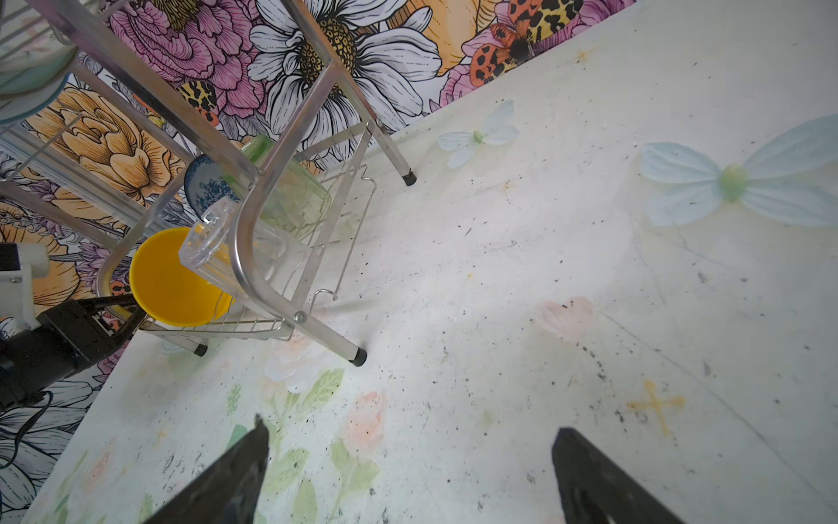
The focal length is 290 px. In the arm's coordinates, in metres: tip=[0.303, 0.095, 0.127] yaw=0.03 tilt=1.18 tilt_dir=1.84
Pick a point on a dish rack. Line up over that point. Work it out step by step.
Dish rack: pixel (263, 177)
Going straight down, the gripper lands at: (506, 477)
Gap right in the image ≈ -0.097 m
Gap up in the image ≈ 0.160 m
Image right, in the arm's axes = (cos(yaw), sin(yaw)) = (cos(0.03), sin(0.03)) = (1.000, 0.030)
Image up, in the arm's axes = (-sin(yaw), cos(yaw)) = (-0.030, 1.000)
Move = gap right · image right + gap up · image up = -0.097 · (1.000, 0.030) + 0.160 · (-0.030, 1.000) = (-0.102, 0.157) m
Goal = tip + move = (0.303, 0.095) + (-0.102, 0.157) = (0.201, 0.252) m
Length of the move = √((-0.102)² + 0.157²) = 0.187 m
Lined up before the move (within 0.02 m)? 0.187 ≥ 0.02, so no
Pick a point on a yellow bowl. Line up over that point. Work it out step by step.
Yellow bowl: pixel (173, 293)
Going straight down, the gripper lands at: (506, 477)
Gap right in the image ≈ -0.323 m
Gap up in the image ≈ 0.177 m
Image right, in the arm's axes = (cos(yaw), sin(yaw)) = (cos(0.03), sin(0.03)) = (1.000, 0.030)
Image up, in the arm's axes = (-sin(yaw), cos(yaw)) = (-0.030, 1.000)
Move = gap right · image right + gap up · image up = -0.323 · (1.000, 0.030) + 0.177 · (-0.030, 1.000) = (-0.328, 0.167) m
Goal = tip + move = (0.303, 0.095) + (-0.328, 0.167) = (-0.025, 0.262) m
Length of the move = √((-0.328)² + 0.167²) = 0.368 m
Lined up before the move (within 0.02 m)? 0.368 ≥ 0.02, so no
